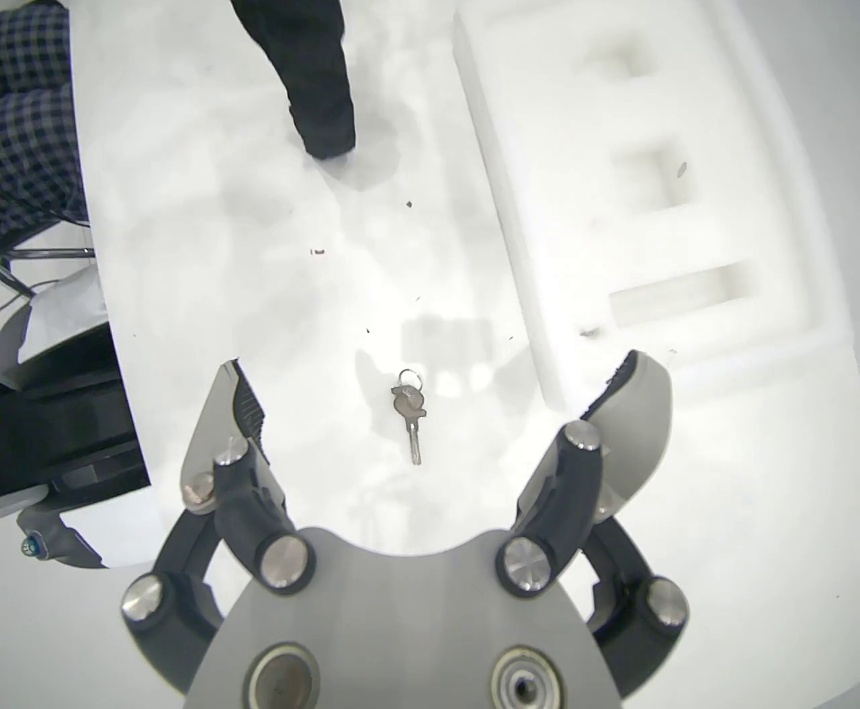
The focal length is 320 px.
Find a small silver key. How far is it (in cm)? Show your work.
Position in the image: (410, 413)
Endpoints: (404, 369), (417, 464)
Size in pixels = √((417 − 404)² + (464 − 369)²) = 96 px
Physical size ≈ 7.7 cm
Distance from the camera = focal length × physical size / size in pixels = 320 × 7.7 / 96 = 25.7 cm
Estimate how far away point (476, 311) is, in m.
0.25
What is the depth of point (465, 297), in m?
0.25
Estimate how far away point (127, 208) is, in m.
0.28
